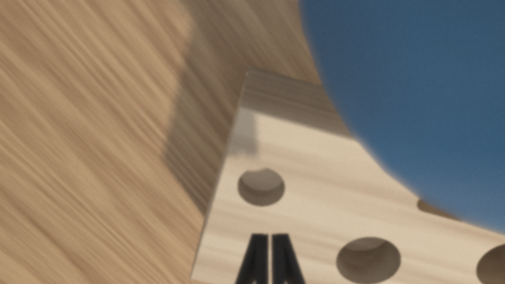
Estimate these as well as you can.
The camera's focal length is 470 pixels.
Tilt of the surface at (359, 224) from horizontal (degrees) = 0
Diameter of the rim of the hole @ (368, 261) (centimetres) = 1.9
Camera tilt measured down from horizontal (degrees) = 59
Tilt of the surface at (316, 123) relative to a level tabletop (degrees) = 89
